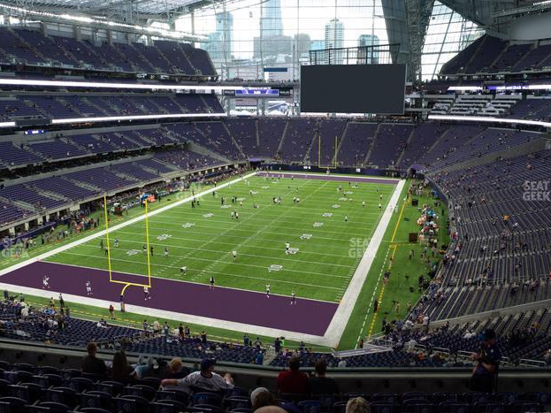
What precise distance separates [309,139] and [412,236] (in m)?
41.3

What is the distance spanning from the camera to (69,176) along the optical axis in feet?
148

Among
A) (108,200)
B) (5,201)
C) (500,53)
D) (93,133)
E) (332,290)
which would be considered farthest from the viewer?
(500,53)

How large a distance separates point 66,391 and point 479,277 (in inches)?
843

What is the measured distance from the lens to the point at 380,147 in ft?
219

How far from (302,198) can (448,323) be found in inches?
1113

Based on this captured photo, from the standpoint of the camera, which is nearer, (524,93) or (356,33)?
(524,93)

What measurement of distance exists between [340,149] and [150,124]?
87.7ft

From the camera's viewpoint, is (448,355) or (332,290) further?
(332,290)

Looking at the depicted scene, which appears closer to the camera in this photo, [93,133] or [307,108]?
[93,133]

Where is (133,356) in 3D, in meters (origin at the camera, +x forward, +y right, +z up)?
(9.47, -2.85, -3.02)

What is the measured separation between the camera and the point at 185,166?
58255 mm

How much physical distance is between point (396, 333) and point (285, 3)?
68567 millimetres

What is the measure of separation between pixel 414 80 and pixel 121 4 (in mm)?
42683

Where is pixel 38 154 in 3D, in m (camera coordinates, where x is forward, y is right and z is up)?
(44.53, -22.35, 4.92)

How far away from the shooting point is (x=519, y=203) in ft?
109

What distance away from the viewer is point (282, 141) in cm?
7234

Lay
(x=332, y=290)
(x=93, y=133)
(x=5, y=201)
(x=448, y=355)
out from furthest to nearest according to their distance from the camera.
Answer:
(x=93, y=133) → (x=5, y=201) → (x=332, y=290) → (x=448, y=355)

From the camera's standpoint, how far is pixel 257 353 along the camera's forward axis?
16.7 metres

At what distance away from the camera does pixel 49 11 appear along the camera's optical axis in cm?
5083

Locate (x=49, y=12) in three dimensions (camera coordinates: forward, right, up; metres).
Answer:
(50.33, -24.12, 20.63)

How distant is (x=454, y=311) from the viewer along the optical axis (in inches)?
815

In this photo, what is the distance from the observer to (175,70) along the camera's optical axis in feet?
236
